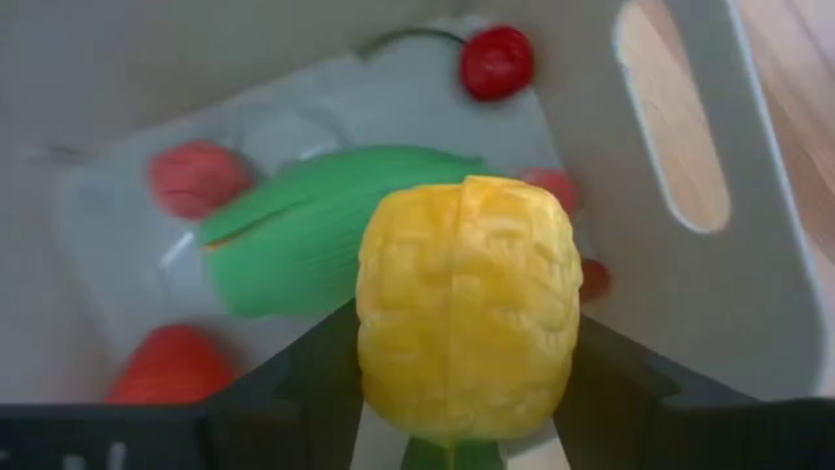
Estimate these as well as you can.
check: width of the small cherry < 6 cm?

yes

